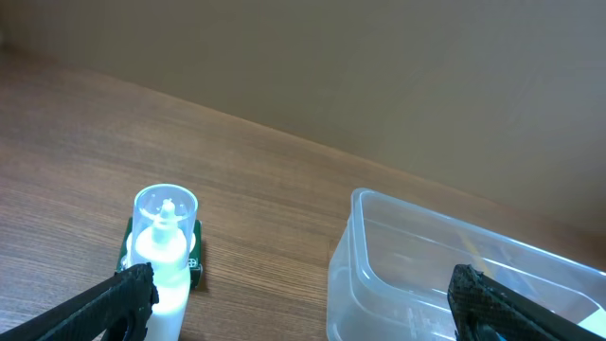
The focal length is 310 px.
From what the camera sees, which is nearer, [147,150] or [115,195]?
[115,195]

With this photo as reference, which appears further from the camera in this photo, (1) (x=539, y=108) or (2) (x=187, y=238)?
(1) (x=539, y=108)

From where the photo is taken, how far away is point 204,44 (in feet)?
1.779

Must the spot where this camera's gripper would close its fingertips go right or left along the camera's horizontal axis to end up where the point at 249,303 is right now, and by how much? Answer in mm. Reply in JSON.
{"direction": "left", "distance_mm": 47}

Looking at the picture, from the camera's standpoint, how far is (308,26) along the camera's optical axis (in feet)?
1.703

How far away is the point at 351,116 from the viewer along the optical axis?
23.46 inches

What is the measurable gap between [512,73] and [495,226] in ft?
0.917

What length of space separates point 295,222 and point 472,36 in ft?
1.414

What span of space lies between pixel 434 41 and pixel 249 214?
423 millimetres

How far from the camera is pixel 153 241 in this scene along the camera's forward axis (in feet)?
0.498

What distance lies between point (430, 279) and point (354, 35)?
1.309 ft

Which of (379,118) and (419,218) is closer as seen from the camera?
(419,218)

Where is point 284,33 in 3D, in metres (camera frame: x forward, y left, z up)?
(0.527, 0.032, 0.237)

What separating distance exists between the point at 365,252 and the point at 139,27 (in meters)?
0.546

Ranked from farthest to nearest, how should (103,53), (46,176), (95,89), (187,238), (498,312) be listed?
(103,53) > (95,89) > (46,176) > (187,238) > (498,312)

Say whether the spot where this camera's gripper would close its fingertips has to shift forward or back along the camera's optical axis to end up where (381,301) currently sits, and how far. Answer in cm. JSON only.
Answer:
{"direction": "forward", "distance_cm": 12.5}

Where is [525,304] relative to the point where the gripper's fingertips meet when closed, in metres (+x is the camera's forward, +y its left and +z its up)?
(-0.028, -0.050, 0.004)

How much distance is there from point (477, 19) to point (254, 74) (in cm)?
38.9

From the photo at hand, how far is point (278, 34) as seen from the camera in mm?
528

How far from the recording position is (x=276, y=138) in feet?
1.913

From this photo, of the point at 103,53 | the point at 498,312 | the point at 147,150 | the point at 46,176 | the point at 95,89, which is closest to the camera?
the point at 498,312

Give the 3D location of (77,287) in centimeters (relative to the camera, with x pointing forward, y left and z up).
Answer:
(23.7, 17.6, -9.0)

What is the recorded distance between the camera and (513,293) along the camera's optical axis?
0.072 m

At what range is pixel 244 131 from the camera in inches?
22.32

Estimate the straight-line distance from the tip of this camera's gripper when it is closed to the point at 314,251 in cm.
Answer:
27.0

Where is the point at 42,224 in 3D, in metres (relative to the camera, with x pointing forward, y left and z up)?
(0.273, 0.234, -0.048)

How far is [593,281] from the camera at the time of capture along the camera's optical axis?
12.87 inches
